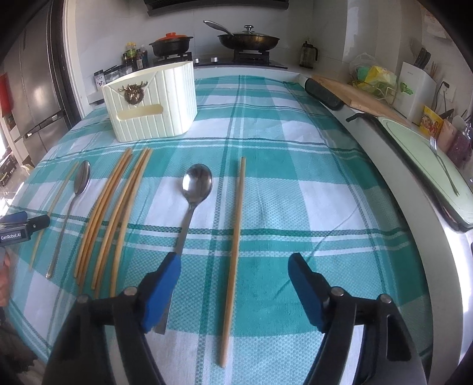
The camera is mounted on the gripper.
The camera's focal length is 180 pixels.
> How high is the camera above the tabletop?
Roughly 15.1 centimeters.
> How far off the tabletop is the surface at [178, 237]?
Roughly 0.0 centimeters.
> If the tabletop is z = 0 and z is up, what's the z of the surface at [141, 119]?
Roughly 4.2 centimeters.
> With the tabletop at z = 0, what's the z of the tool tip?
Roughly 2.8 centimeters.
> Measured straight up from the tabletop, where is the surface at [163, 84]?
Roughly 9.9 centimeters.
